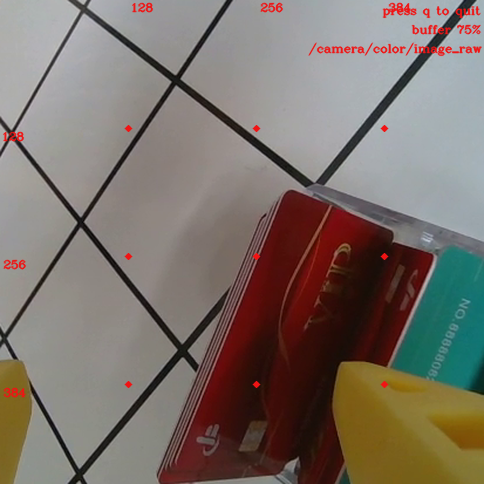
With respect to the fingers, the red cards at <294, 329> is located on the right.
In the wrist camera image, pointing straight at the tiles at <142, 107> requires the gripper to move up.
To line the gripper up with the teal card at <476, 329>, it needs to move 8cm to the right.
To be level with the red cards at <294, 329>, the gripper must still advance 4cm.
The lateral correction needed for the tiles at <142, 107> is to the left.
